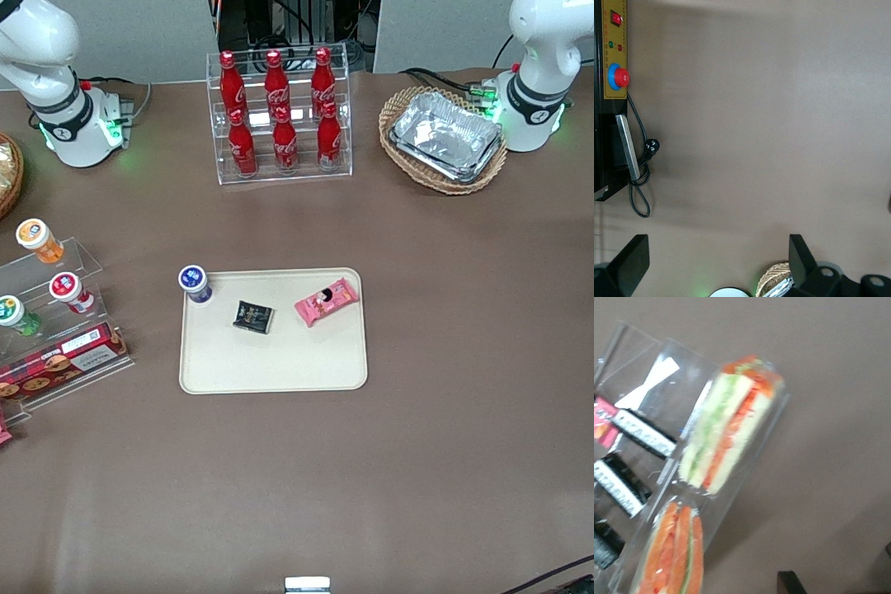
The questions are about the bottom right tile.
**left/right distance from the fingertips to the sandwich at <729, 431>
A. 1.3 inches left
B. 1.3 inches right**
B.

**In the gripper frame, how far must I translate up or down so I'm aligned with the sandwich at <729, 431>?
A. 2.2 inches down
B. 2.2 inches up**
B.

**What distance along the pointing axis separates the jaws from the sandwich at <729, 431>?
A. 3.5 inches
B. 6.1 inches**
B.

